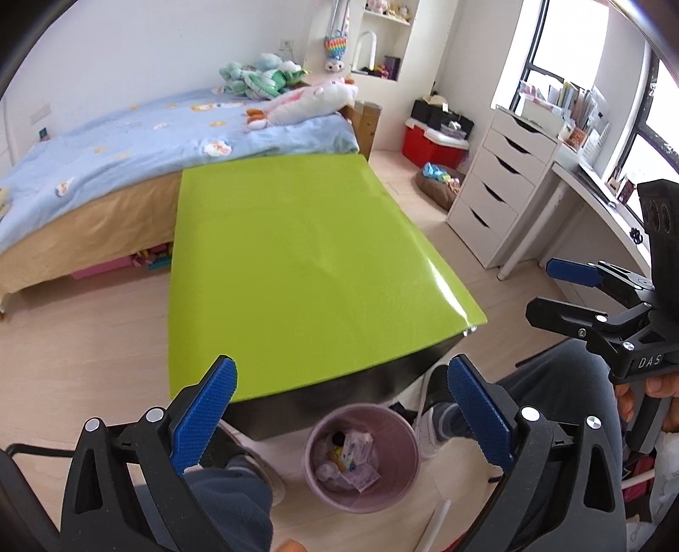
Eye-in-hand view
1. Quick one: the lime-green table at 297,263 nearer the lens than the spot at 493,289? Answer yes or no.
yes
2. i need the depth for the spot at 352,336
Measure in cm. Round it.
33 cm.
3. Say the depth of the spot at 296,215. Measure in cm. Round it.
Roughly 47 cm from the viewpoint.
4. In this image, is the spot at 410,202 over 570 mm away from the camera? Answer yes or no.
yes
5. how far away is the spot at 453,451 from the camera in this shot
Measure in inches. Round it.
Roughly 23 in from the viewpoint.
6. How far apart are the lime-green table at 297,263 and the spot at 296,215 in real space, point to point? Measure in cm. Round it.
Around 12 cm.
